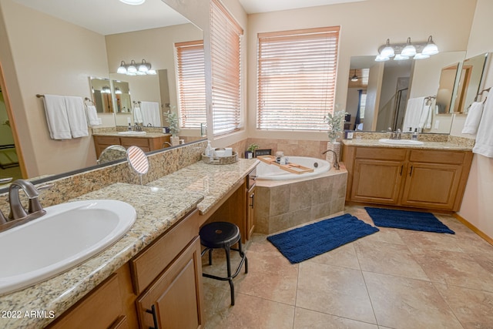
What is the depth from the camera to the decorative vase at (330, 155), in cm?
306.2
